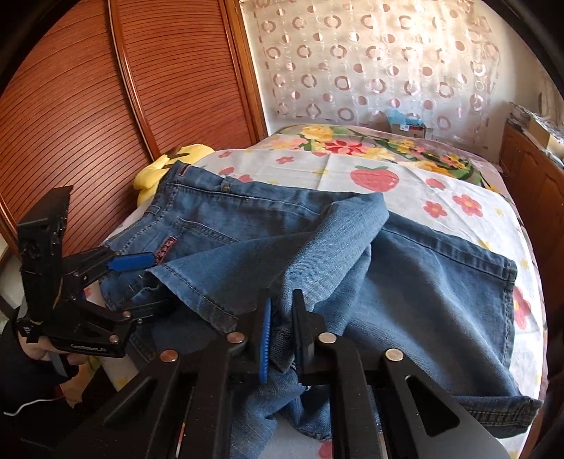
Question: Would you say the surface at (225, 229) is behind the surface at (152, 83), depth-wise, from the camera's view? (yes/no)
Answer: no

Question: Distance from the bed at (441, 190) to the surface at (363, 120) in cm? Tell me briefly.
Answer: 180.6 cm

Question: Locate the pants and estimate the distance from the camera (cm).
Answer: (316, 247), 14.5 cm

